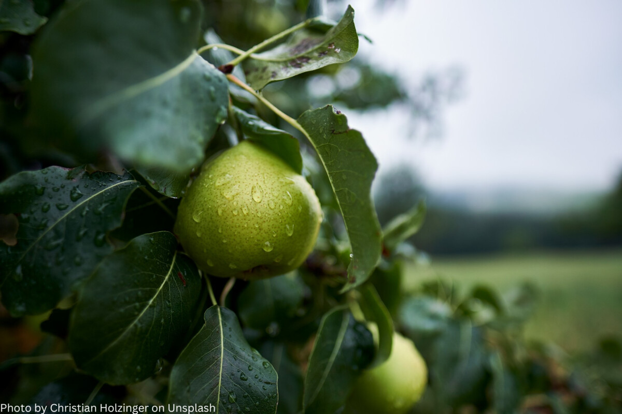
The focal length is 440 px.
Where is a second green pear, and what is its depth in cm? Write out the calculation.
Position in the image: (248, 215)
Edges: (176, 222), (320, 208)
Apparent size = √((320 − 176)² + (222 − 208)²) = 145 px
Real size ≈ 6.2 cm
Distance from the camera = focal length × real size ÷ apparent size = 440 × 6.2 ÷ 145 = 18.8 cm
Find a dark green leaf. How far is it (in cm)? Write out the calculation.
Position in the image: (349, 186)
Edges: (327, 106), (369, 276)
Apparent size = √((369 − 327)² + (276 − 106)²) = 175 px
Real size ≈ 7.4 cm
Distance from the camera = focal length × real size ÷ apparent size = 440 × 7.4 ÷ 175 = 18.6 cm
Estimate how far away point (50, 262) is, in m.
0.165
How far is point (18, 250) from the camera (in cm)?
16.9
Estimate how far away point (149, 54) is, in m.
0.138
